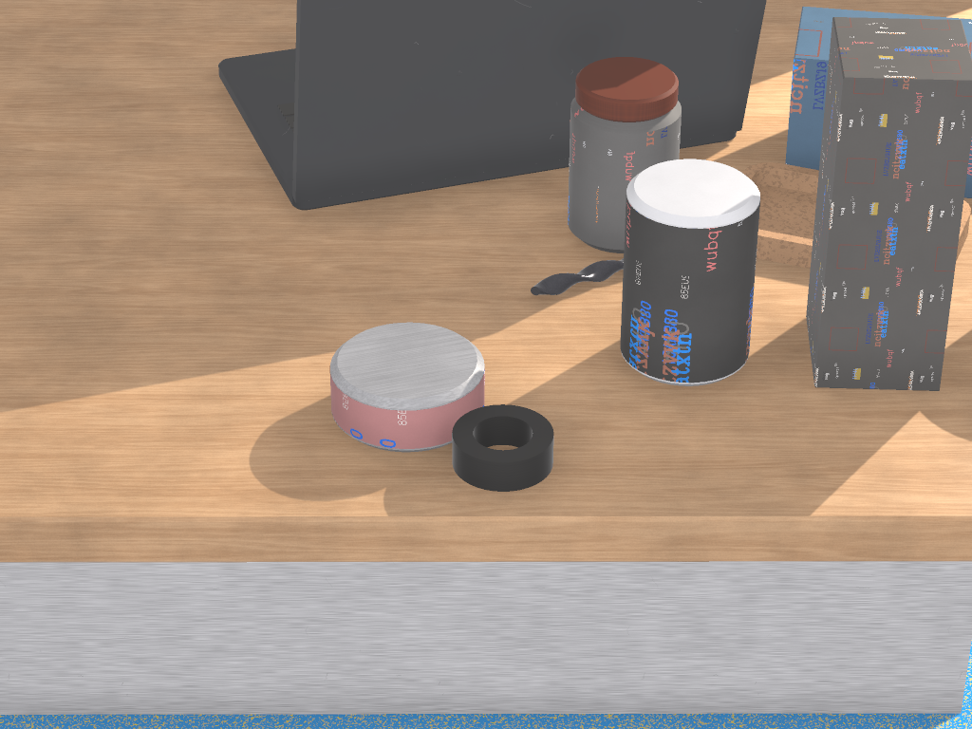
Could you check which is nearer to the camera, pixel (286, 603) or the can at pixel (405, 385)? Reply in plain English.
In the comparison between pixel (286, 603) and the can at pixel (405, 385), the closer to the camera is the can at pixel (405, 385).

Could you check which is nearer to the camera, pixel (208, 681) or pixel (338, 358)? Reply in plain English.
In the comparison between pixel (208, 681) and pixel (338, 358), the closer to the camera is pixel (338, 358).

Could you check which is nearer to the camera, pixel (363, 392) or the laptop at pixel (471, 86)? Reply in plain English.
In the comparison between pixel (363, 392) and the laptop at pixel (471, 86), the closer to the camera is pixel (363, 392).

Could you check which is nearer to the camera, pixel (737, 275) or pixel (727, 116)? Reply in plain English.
In the comparison between pixel (737, 275) and pixel (727, 116), the closer to the camera is pixel (737, 275).

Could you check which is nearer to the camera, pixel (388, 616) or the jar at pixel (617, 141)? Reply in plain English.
In the comparison between pixel (388, 616) and the jar at pixel (617, 141), the closer to the camera is the jar at pixel (617, 141).

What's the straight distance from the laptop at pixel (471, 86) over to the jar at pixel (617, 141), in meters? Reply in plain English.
The Euclidean distance from the laptop at pixel (471, 86) to the jar at pixel (617, 141) measures 0.12 m.

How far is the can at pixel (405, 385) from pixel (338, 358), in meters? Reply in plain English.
A string stretched from the can at pixel (405, 385) to pixel (338, 358) would measure 0.05 m.

